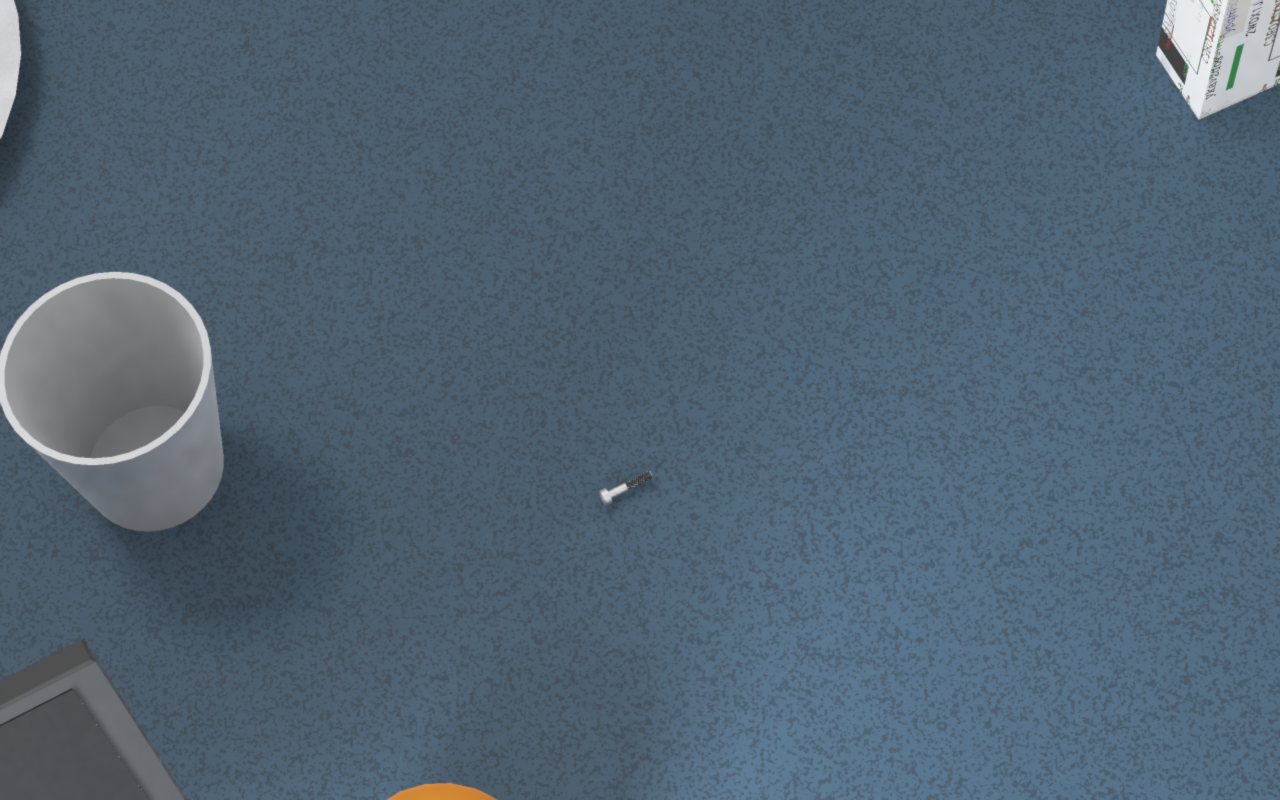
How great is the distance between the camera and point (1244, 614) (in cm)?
119.8

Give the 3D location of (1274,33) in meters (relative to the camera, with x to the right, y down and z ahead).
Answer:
(0.283, -0.163, 1.262)

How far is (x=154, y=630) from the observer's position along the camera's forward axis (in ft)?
4.005

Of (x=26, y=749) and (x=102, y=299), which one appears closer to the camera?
(x=26, y=749)

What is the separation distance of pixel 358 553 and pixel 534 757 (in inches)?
4.82

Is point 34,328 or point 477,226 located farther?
point 477,226

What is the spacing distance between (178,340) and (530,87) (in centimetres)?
22.6

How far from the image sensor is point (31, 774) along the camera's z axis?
0.799m

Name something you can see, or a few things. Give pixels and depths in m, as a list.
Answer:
- bolt [623, 488]: 1.232 m

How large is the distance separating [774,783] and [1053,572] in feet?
0.499

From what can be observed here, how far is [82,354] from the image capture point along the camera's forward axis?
1.217 metres

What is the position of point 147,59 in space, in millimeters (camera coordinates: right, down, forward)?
(-235, -162, 1348)

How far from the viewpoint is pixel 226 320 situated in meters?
1.285

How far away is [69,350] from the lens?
1209 mm

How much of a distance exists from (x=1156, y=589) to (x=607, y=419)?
9.84 inches

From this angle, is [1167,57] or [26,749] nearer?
[26,749]

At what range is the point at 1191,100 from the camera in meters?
1.302

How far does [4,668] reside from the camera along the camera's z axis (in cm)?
121.7
